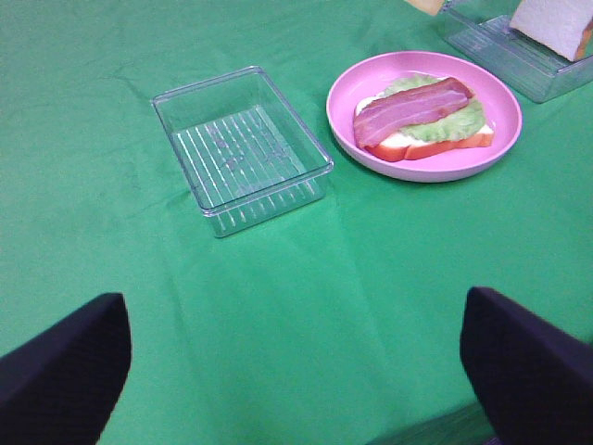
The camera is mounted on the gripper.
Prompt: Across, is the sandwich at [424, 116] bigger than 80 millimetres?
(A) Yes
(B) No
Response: A

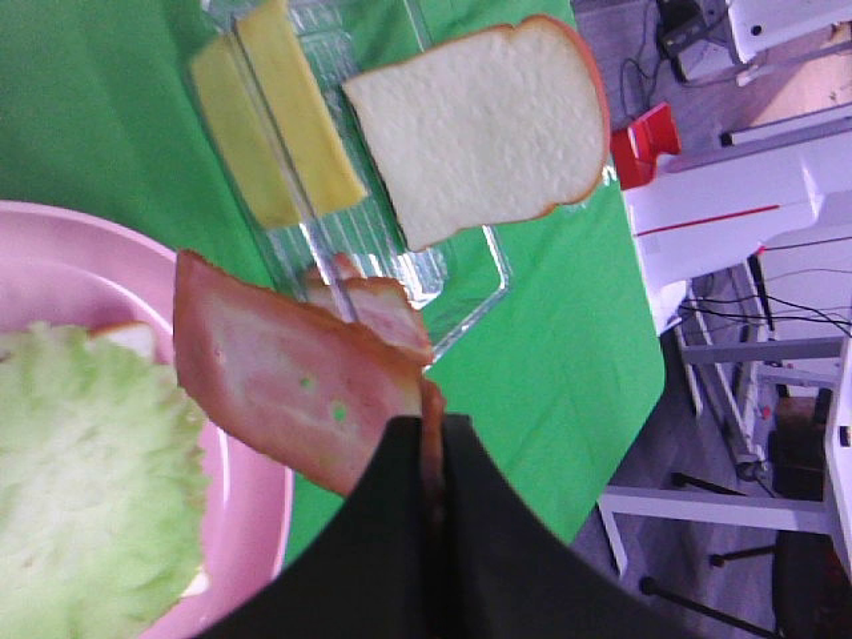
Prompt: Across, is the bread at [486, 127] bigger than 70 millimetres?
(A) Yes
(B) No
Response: A

